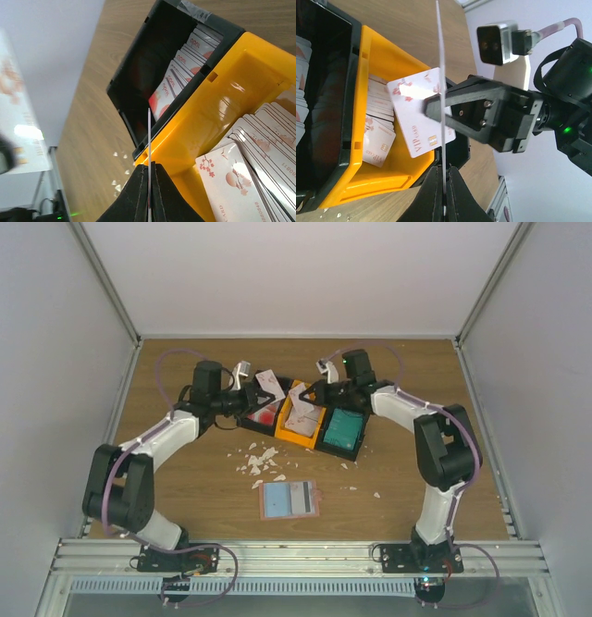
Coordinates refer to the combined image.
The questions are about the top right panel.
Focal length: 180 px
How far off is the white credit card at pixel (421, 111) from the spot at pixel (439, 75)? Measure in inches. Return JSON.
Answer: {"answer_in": 1.5}
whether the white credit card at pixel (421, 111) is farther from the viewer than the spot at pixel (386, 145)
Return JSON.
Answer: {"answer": false}
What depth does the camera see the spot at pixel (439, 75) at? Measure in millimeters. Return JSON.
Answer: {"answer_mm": 171}
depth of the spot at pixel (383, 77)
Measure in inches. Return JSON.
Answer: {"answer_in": 10.8}
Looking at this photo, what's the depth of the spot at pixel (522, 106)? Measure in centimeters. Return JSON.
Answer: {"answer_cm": 18.1}
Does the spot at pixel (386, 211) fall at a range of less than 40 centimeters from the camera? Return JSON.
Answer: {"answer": true}
